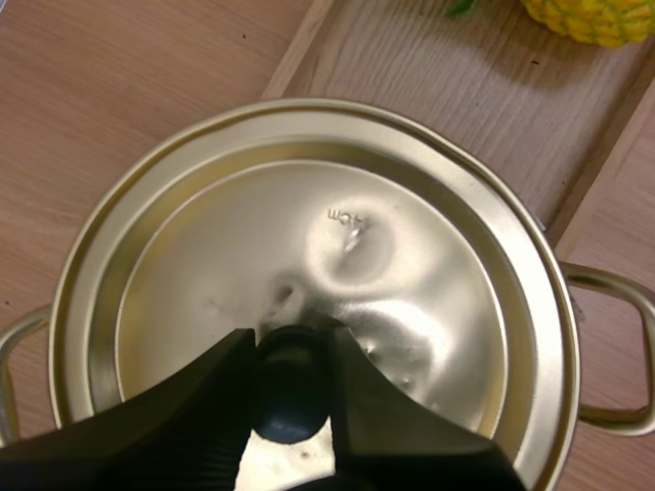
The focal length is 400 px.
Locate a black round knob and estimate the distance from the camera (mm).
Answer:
(291, 408), 109 mm

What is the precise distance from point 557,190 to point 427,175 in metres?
0.11

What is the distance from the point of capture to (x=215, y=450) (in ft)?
0.29

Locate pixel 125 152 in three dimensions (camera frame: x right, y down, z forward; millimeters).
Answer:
(-110, -48, 207)

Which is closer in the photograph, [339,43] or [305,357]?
[305,357]

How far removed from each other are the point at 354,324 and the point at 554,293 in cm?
6.3

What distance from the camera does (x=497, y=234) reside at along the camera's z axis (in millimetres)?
124

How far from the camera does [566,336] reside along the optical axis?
0.12 m

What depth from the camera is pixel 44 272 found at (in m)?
0.21

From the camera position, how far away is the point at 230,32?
204mm

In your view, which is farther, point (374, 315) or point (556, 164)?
point (556, 164)

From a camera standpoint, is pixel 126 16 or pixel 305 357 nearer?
pixel 305 357

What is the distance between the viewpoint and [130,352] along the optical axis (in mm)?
142

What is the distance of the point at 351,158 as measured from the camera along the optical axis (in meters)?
0.13

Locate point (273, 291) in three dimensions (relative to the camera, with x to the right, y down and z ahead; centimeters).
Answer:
(-2.1, 1.6, 13.7)

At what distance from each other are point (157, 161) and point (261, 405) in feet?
0.28

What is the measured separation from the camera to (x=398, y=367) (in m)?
0.14

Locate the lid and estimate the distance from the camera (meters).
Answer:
[410,265], 0.133 meters

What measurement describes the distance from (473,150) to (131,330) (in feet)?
0.56
